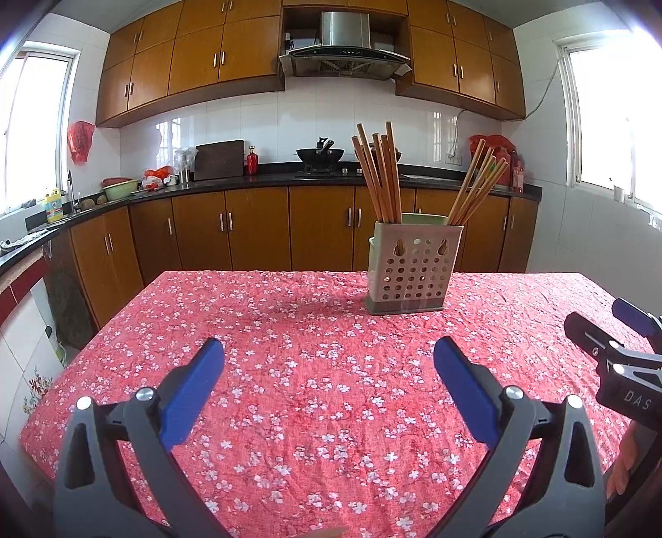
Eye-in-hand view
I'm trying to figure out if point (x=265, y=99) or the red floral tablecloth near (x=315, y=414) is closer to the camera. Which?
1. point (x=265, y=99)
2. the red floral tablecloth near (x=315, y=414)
2. the red floral tablecloth near (x=315, y=414)
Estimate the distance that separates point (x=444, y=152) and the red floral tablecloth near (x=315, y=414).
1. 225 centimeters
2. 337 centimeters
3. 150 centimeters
1. 225 centimeters
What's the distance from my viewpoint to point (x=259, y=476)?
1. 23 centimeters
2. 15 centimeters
2. 15 centimeters
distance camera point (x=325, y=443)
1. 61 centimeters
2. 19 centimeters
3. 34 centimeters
2. 19 centimeters
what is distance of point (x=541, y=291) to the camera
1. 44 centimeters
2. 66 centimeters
1. 44 centimeters
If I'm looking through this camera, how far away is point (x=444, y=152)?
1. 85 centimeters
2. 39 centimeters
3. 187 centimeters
3. 187 centimeters
